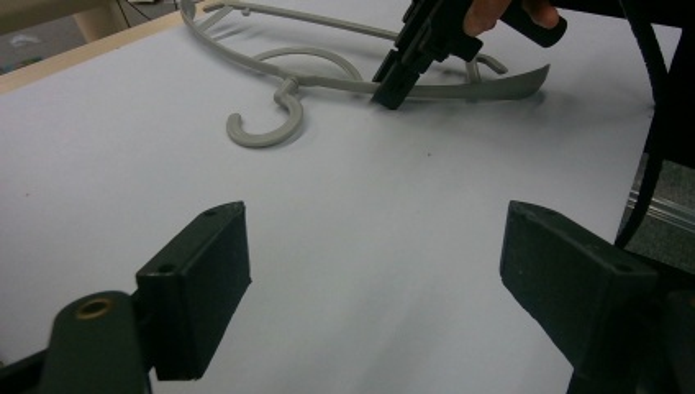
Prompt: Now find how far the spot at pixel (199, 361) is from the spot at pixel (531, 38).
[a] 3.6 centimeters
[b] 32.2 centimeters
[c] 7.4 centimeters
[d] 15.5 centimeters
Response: b

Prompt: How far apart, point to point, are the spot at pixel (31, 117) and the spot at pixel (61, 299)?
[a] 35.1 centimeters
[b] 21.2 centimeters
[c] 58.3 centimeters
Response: b

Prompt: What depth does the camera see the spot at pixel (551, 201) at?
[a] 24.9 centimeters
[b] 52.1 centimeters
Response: a

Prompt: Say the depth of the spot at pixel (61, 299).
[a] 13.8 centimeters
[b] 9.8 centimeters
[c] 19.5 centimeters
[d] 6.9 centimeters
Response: c

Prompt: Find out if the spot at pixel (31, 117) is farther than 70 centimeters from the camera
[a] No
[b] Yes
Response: a

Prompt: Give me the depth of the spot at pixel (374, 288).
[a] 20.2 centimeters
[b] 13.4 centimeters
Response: a

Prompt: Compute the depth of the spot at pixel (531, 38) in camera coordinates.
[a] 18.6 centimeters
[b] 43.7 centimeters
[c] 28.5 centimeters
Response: c

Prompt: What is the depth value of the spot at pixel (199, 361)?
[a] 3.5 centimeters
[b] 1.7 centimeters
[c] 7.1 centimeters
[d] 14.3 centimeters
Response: c

